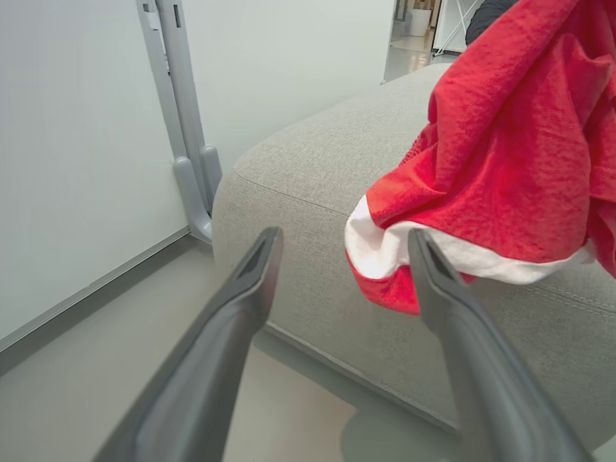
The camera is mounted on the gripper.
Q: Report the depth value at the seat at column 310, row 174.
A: Estimated at 406 mm.
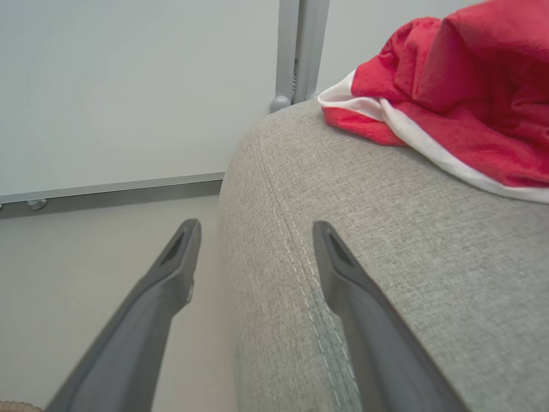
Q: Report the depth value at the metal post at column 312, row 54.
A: Estimated at 524 mm.
